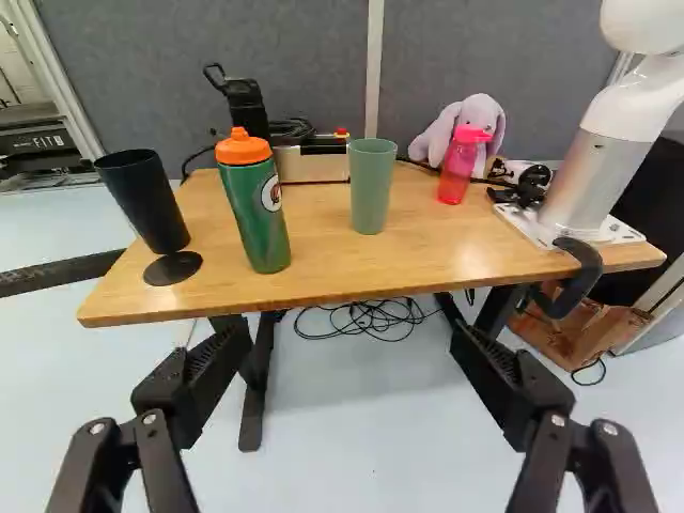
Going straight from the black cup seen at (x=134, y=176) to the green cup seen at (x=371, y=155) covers 15 in.
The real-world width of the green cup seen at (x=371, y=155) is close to 3 in.
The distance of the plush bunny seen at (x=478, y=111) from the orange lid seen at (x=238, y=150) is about 25 in.
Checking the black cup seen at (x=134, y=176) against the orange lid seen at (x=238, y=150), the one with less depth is the orange lid.
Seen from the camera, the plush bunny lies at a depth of 25 in.
